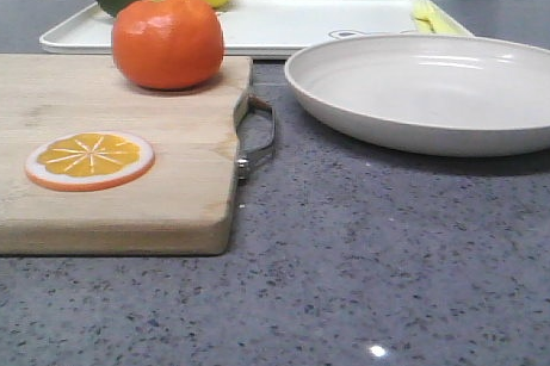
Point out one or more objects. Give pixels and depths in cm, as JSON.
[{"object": "beige round plate", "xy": [521, 92], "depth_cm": 40.6}, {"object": "orange toy mandarin", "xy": [162, 41], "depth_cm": 34.3}, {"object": "metal cutting board handle", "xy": [248, 103], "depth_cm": 37.8}]
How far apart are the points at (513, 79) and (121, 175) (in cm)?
29.7
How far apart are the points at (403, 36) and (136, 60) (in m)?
0.217
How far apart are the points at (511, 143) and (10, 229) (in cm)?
23.3
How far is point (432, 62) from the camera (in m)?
0.454
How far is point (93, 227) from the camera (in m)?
0.230
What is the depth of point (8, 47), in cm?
79.7
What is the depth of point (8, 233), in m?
0.231
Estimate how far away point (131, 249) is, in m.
0.233
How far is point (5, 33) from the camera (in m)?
0.789
